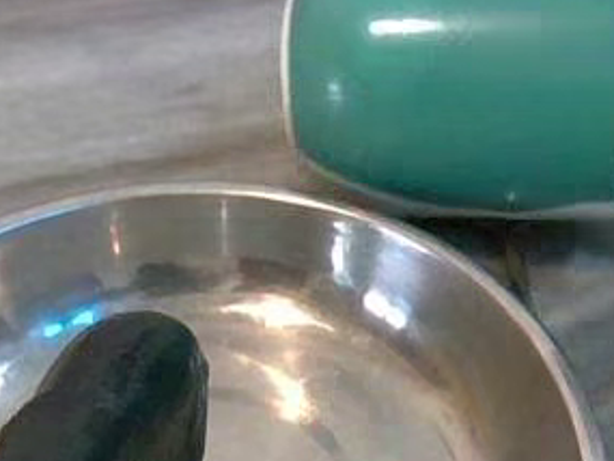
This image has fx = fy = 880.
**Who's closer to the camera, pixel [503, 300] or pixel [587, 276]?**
Between pixel [503, 300] and pixel [587, 276], the one that comes first in depth is pixel [503, 300].

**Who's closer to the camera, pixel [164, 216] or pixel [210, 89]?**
Between pixel [164, 216] and pixel [210, 89], the one that comes first in depth is pixel [164, 216].

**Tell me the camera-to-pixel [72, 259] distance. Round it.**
The camera sees pixel [72, 259] at a depth of 22 cm.

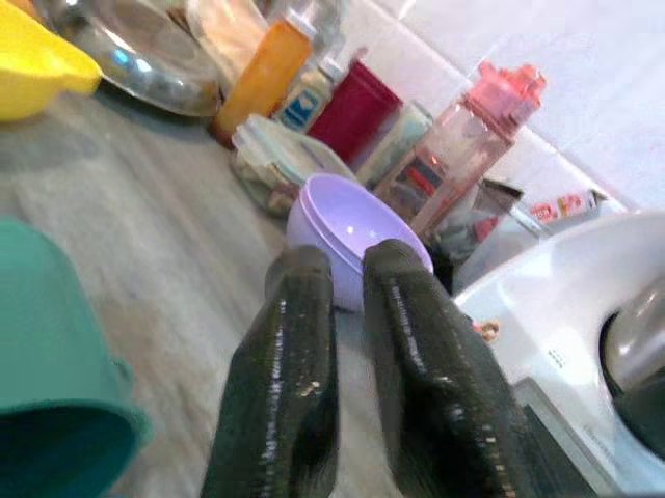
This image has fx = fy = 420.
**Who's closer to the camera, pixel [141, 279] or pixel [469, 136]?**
Between pixel [141, 279] and pixel [469, 136], the one that comes first in depth is pixel [141, 279].

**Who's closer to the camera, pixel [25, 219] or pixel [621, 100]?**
Between pixel [25, 219] and pixel [621, 100], the one that comes first in depth is pixel [25, 219].

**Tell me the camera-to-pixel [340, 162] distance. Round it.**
The camera sees pixel [340, 162] at a depth of 53 cm.

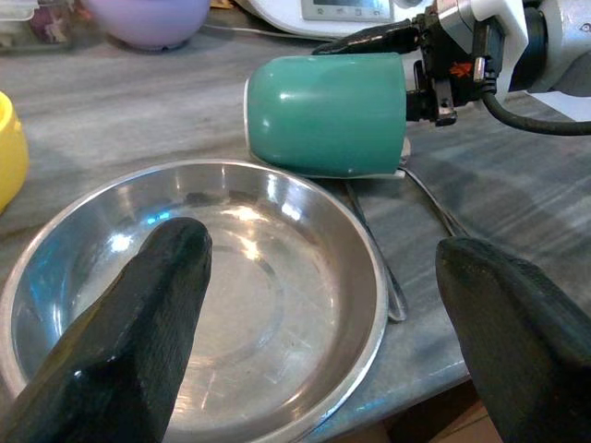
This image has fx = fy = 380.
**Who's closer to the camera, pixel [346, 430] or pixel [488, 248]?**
Between pixel [346, 430] and pixel [488, 248], the one that comes first in depth is pixel [488, 248].

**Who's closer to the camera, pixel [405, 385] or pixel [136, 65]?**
Between pixel [405, 385] and pixel [136, 65], the one that comes first in depth is pixel [405, 385].

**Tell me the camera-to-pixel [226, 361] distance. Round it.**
The camera sees pixel [226, 361] at a depth of 17 cm.

